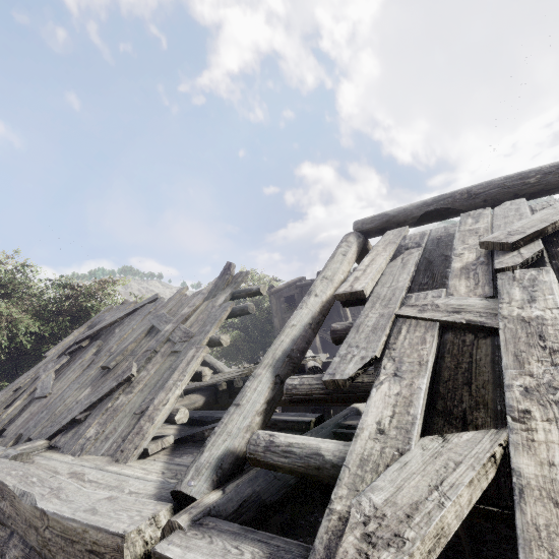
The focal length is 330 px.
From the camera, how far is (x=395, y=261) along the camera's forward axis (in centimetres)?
414

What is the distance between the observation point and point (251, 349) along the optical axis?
26.4 meters

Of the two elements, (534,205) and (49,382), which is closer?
(534,205)

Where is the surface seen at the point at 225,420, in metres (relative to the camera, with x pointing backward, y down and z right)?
(-3.16, 1.35, -0.52)

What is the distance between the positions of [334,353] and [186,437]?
59.9 ft

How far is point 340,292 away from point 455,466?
92.3 inches

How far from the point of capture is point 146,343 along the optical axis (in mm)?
7269

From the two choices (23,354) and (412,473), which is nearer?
(412,473)

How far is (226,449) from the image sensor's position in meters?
2.92

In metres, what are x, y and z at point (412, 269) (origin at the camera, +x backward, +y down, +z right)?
(-3.70, -0.11, 1.54)

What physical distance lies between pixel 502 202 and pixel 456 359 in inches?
151

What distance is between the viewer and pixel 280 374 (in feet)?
11.9

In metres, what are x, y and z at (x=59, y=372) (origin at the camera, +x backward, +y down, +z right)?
(-8.57, 2.39, -5.63)

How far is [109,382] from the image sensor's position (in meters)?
6.15

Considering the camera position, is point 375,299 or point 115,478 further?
point 115,478

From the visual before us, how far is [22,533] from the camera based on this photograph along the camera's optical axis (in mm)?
3468

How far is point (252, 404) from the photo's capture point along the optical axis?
3290 millimetres

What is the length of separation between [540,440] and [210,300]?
21.6ft

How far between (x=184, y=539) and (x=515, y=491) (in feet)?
6.45

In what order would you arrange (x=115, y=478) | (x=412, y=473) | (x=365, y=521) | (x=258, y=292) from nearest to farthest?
(x=365, y=521)
(x=412, y=473)
(x=115, y=478)
(x=258, y=292)

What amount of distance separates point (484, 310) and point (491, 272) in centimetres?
69

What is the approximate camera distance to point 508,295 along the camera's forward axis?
240cm

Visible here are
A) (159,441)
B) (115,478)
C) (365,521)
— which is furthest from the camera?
(159,441)
